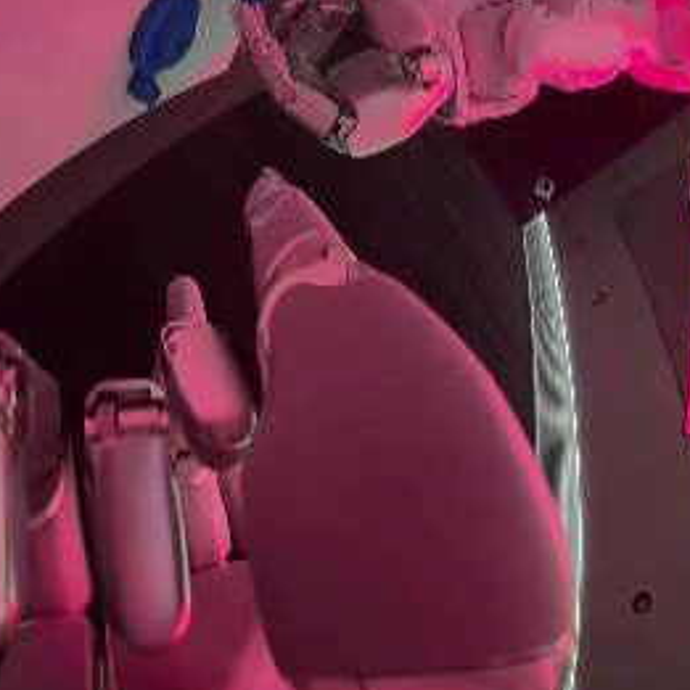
farther from lens, the surface at [107, 196] or the surface at [56, 196] - the surface at [107, 196]
measured distance the surface at [117, 146] to the surface at [56, 196] - 7.3 cm
the surface at [107, 154] to the surface at [107, 196] dist - 5.2 cm
deeper object, the surface at [33, 228] vs the surface at [117, 146] - the surface at [117, 146]
deeper of the surface at [107, 154] and the surface at [75, 144] - the surface at [107, 154]
the surface at [159, 25] depth estimate - 17.7 cm
